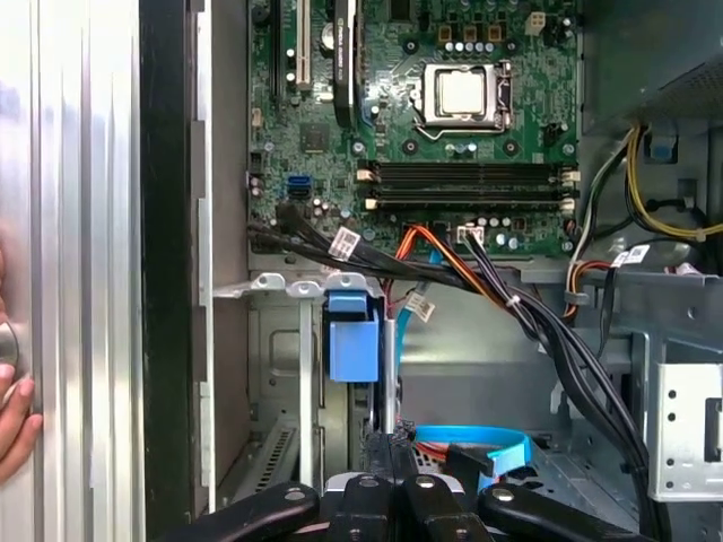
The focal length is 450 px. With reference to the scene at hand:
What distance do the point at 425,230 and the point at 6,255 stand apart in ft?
1.093

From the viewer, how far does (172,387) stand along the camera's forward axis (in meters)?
0.179

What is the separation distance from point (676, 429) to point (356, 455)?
14.0 centimetres

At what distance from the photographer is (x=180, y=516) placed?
0.590ft

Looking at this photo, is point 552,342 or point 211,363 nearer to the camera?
point 211,363

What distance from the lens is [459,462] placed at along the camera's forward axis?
0.152m

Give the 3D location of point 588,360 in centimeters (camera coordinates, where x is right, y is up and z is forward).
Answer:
(13.0, -4.9, 25.5)

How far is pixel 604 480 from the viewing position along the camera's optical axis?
0.958ft

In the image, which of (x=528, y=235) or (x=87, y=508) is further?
(x=87, y=508)

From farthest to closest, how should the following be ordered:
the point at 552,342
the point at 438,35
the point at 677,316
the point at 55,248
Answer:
1. the point at 55,248
2. the point at 438,35
3. the point at 552,342
4. the point at 677,316

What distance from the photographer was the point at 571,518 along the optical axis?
0.333ft

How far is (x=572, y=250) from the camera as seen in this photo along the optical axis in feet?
1.093

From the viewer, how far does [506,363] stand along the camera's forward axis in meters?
0.354

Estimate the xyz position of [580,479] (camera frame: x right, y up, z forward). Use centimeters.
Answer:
(14.6, -13.6, 29.6)

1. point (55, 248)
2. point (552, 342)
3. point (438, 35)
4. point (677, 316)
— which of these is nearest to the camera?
point (677, 316)

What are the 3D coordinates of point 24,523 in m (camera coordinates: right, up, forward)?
(-0.276, -0.202, 0.362)

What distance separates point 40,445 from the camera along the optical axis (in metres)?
0.362

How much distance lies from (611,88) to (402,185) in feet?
0.511

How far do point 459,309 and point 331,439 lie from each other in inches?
7.17

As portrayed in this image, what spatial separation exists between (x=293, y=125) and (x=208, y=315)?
19.4 cm

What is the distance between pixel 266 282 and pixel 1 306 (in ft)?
0.927

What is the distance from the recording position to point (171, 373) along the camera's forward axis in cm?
17.9

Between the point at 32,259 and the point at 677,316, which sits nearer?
the point at 677,316
